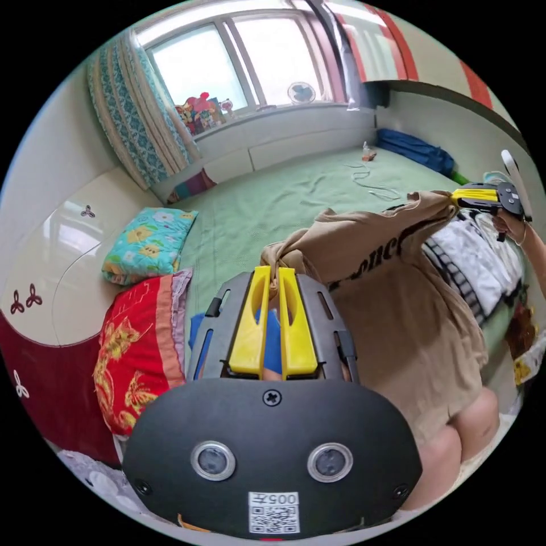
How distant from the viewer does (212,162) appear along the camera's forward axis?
137.6 cm

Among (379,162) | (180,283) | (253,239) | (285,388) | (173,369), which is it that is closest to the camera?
(285,388)

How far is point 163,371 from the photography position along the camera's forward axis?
0.44 metres

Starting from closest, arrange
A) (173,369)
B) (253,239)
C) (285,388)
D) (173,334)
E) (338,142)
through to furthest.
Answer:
(285,388)
(173,369)
(173,334)
(253,239)
(338,142)

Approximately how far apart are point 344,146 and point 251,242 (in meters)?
1.85

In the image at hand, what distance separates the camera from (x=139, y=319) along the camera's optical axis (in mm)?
499

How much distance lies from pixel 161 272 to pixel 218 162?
54.38 inches

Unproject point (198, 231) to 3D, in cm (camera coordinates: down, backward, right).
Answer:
(-33.1, -104.4, -55.8)

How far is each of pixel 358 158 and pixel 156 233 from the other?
1897mm

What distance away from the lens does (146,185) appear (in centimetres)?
121.2

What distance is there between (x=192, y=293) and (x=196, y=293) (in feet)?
0.09

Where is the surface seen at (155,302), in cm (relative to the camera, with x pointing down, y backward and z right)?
(11.0, -58.0, -53.0)

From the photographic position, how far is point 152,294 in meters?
0.60

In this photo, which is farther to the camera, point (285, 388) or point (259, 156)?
point (259, 156)

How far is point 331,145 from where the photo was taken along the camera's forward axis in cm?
145.5

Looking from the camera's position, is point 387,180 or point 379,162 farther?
point 379,162

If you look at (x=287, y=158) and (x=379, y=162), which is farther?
(x=287, y=158)

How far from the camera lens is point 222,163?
4.633ft

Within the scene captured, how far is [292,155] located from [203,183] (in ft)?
3.46

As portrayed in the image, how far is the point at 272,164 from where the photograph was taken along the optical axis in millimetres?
1546

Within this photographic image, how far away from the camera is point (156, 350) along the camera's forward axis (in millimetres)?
471

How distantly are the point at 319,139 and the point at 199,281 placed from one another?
1.95 meters

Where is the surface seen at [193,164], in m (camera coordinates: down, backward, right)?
(-1.207, -1.316, -0.883)
